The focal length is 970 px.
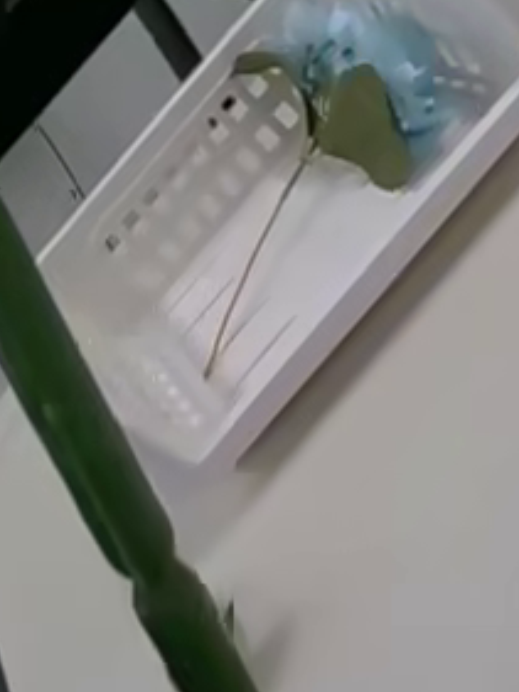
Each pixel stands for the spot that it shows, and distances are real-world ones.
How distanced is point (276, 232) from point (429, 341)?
0.210m

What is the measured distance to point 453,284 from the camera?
1.933ft

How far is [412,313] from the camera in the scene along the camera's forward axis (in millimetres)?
601

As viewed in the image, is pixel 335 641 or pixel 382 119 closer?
pixel 335 641

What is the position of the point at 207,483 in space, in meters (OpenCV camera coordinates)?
(-0.035, 0.089, 0.643)

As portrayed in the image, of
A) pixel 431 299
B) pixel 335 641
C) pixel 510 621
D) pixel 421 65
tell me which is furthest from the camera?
pixel 421 65

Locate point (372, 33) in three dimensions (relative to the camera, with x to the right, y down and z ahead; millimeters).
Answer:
(78, -217, 664)

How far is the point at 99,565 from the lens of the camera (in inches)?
26.58

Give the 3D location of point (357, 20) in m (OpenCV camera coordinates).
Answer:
(0.068, -0.226, 0.665)

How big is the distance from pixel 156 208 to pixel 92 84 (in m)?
1.548

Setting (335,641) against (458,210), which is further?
(458,210)

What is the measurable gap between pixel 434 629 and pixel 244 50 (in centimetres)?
48.3

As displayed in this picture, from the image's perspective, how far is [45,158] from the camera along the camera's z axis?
2239mm

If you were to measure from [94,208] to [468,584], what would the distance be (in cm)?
44.6

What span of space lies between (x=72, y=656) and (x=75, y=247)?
1.038 feet

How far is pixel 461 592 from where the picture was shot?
1.517ft

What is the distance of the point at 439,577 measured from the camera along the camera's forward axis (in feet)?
1.560

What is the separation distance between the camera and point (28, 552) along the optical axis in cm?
75.3

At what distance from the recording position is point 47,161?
224.5 cm

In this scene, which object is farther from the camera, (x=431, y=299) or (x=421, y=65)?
(x=421, y=65)

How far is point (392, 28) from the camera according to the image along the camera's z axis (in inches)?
26.35

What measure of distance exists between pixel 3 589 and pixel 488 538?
16.70 inches

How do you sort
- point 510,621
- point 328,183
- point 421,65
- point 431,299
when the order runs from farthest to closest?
point 328,183, point 421,65, point 431,299, point 510,621
